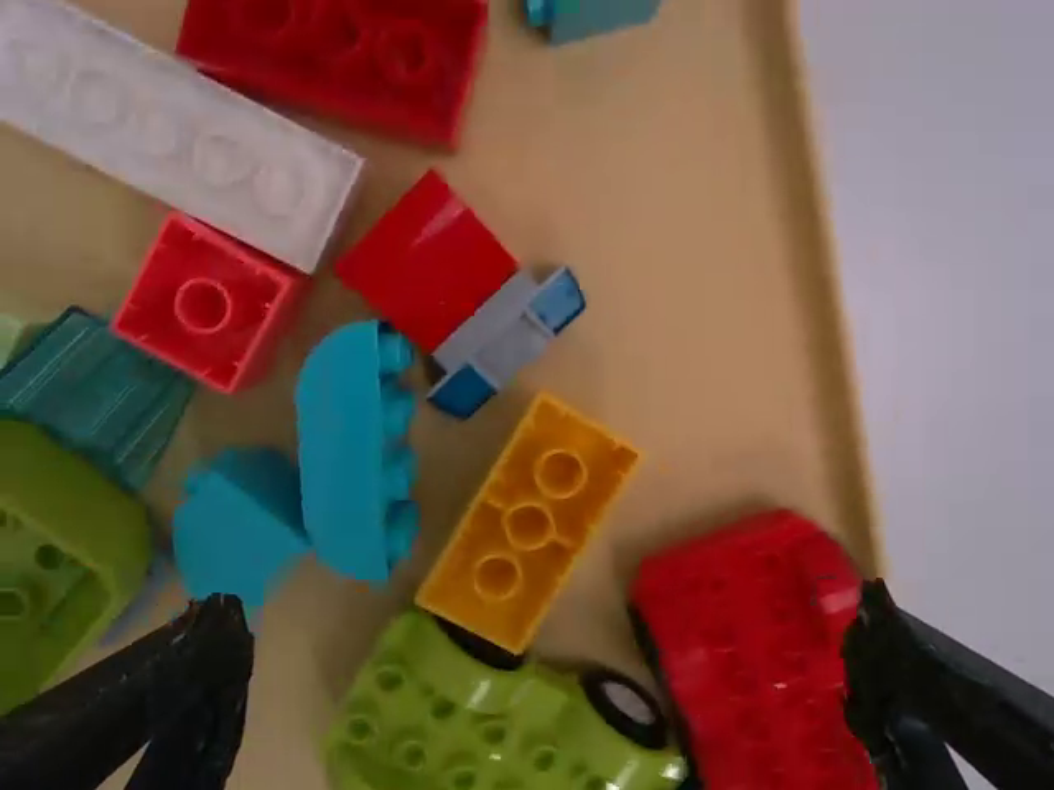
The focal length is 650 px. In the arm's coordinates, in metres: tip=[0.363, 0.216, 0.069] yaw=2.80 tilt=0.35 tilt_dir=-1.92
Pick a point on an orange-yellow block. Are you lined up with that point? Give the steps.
Orange-yellow block: pixel (554, 481)
Going straight down, the gripper lands at: (543, 507)
Gap right in the picture ≈ 0.002 m
Gap up in the picture ≈ 0.007 m
Picture right, in the arm's axes = (cos(yaw), sin(yaw)) = (cos(2.80), sin(2.80)) = (-0.942, 0.335)
Picture up, in the arm's axes = (-sin(yaw), cos(yaw)) = (-0.335, -0.942)
Move = gap right × picture right + gap up × picture up = 0.002 × (-0.942, 0.335) + 0.007 × (-0.335, -0.942) = (-0.004, -0.006) m
New position = tip + move = (0.363, 0.216) + (-0.004, -0.006) = (0.359, 0.210) m
Length of the move = √((-0.004)² + (-0.006)²) = 0.007 m
Lined up (within 0.02 m)? 0.007 < 0.02, so yes
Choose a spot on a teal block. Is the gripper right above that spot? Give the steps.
Teal block: pixel (353, 402)
Going straight down, the gripper lands at: (543, 507)
Gap right in the picture ≈ -0.044 m
Gap up in the picture ≈ 0.029 m
Picture right, in the arm's axes = (cos(yaw), sin(yaw)) = (cos(2.80), sin(2.80)) = (-0.942, 0.335)
Picture up, in the arm's axes = (-sin(yaw), cos(yaw)) = (-0.335, -0.942)
Move = gap right × picture right + gap up × picture up = -0.044 × (-0.942, 0.335) + 0.029 × (-0.335, -0.942) = (0.032, -0.042) m
New position = tip + move = (0.363, 0.216) + (0.032, -0.042) = (0.395, 0.174) m
Length of the move = √(0.032² + (-0.042)²) = 0.053 m
Lined up (within 0.02 m)? 0.053 ≥ 0.02, so no
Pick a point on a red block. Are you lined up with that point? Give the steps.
Red block: pixel (209, 305)
Going straight down, the gripper lands at: (543, 507)
Gap right in the picture ≈ -0.080 m
Gap up in the picture ≈ 0.051 m
Picture right, in the arm's axes = (cos(yaw), sin(yaw)) = (cos(2.80), sin(2.80)) = (-0.942, 0.335)
Picture up, in the arm's axes = (-sin(yaw), cos(yaw)) = (-0.335, -0.942)
Move = gap right × picture right + gap up × picture up = -0.080 × (-0.942, 0.335) + 0.051 × (-0.335, -0.942) = (0.058, -0.075) m
New position = tip + move = (0.363, 0.216) + (0.058, -0.075) = (0.421, 0.141) m
Length of the move = √(0.058² + (-0.075)²) = 0.095 m
Lined up (within 0.02 m)? 0.095 ≥ 0.02, so no
